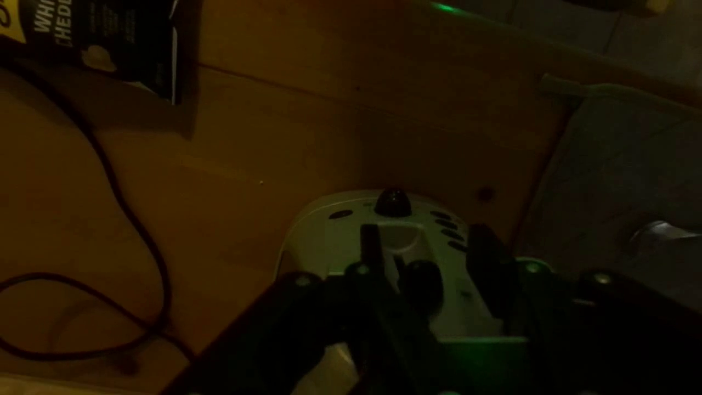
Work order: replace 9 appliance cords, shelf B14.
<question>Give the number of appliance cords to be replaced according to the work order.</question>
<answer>The work order calls for 9 appliance cords to be replaced.</answer>
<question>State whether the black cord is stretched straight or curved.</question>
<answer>Curved, with a loop</answer>
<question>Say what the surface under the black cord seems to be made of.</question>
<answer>It seems to be made of wood.</answer>
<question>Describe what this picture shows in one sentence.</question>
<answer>In dim light, a dark gripper reaches over a pale appliance with black controls on a wooden surface, with a black cord and a snack bag to the left and a grey cloth with a shiny object to the right.</answer>
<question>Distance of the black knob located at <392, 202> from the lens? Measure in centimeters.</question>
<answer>about 28.2 centimeters</answer>
